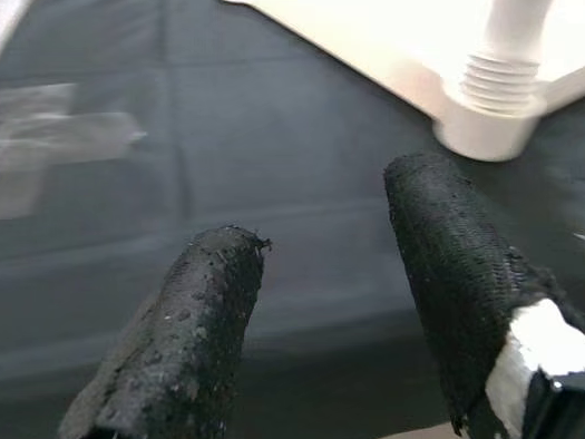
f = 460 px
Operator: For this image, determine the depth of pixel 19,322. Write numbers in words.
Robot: One hundred seventy-seven millimetres
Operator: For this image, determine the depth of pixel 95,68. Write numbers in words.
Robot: Three hundred thirty-three millimetres
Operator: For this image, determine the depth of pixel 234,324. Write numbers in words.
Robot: Seventy-five millimetres
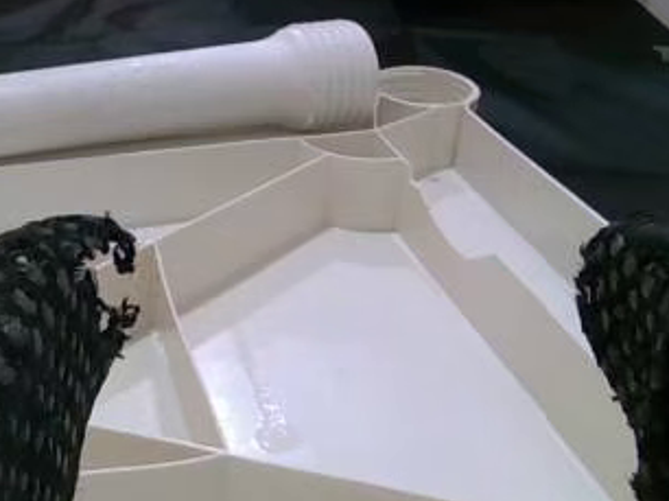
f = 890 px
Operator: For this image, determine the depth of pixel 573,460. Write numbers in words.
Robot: Two hundred sixty millimetres
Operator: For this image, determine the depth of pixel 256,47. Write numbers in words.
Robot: Three hundred eighty-nine millimetres
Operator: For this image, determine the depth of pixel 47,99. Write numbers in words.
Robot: Three hundred fifty-five millimetres
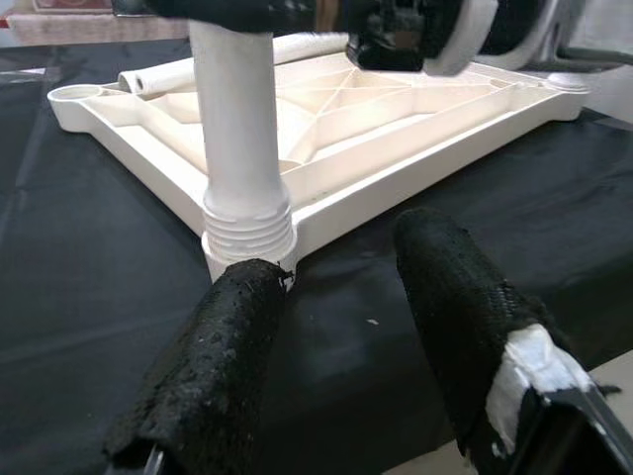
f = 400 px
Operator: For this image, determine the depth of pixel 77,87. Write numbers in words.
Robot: Four hundred fifty-eight millimetres
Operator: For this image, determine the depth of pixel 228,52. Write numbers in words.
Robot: One hundred sixty-two millimetres
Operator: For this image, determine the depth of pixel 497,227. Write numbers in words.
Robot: Three hundred eleven millimetres
